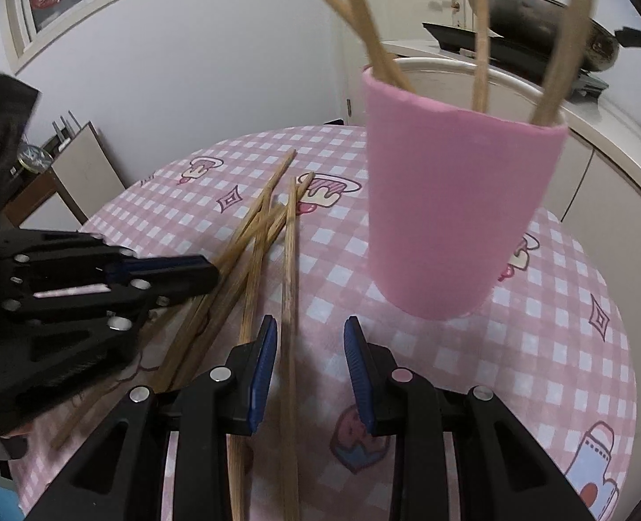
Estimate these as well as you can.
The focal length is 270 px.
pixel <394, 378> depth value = 0.076 metres.
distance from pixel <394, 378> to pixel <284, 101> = 1.606 metres.
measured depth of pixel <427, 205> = 0.083 metres.
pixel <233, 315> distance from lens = 0.150 metres.
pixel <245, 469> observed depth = 0.096 metres.
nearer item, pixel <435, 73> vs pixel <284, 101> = Pixel <435, 73>.
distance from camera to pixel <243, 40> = 1.004 metres.
